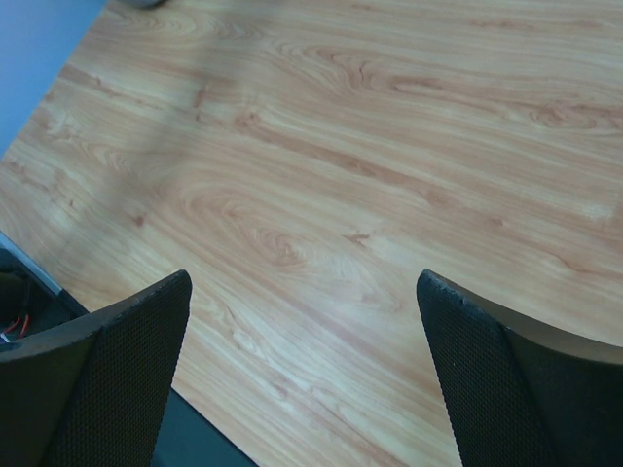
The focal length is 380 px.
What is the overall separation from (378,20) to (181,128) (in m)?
0.256

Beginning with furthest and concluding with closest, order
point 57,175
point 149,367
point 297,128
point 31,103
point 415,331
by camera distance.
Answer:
point 31,103
point 57,175
point 297,128
point 415,331
point 149,367

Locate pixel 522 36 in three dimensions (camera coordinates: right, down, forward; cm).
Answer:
(19.2, -17.4, 33.2)

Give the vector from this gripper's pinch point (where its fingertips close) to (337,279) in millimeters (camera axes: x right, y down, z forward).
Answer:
(27, 21, 175)

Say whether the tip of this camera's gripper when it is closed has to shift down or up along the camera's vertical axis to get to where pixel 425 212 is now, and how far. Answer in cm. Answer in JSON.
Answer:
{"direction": "up", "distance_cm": 3.6}

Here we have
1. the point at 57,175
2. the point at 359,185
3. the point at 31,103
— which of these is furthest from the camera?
the point at 31,103

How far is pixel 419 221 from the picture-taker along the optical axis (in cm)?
31.4

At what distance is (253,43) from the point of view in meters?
0.459

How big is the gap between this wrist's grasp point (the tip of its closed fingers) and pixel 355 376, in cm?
17.6

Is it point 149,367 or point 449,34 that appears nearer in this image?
point 149,367

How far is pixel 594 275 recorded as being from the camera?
0.840ft

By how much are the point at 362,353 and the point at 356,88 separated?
25.6 cm

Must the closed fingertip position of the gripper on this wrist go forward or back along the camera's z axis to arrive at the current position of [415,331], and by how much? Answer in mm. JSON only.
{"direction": "forward", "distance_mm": 139}

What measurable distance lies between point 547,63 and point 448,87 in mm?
80

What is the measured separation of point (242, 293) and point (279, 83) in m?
0.236

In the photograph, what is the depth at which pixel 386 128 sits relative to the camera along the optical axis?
35.3 centimetres

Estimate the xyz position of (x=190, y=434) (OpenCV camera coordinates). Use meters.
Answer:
(-0.102, 0.177, 0.325)

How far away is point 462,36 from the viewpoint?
354mm

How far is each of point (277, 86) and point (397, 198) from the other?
0.652 ft

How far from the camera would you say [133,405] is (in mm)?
101

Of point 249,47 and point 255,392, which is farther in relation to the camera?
point 249,47

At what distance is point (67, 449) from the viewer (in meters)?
0.075

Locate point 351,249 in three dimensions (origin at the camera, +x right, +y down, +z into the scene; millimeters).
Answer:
(39, 15, 328)

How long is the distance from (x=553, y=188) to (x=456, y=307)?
227mm

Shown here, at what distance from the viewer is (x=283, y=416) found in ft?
0.996

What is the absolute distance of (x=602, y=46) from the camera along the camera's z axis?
0.303 m

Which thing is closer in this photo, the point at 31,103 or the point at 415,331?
the point at 415,331
